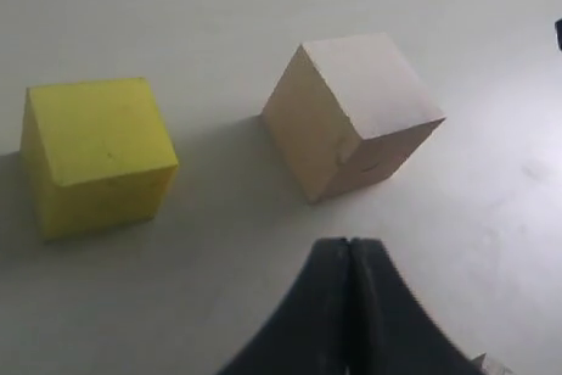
To help someone find the small cube located at (348, 111), should I tell them to look left of the bright yellow cube located at (97, 151) in the image?
1. yes 2. no

2

If the photo were rotated 180 degrees, would the small cube located at (348, 111) be to the right or left of the bright yellow cube located at (97, 151)?
1. right 2. left

2

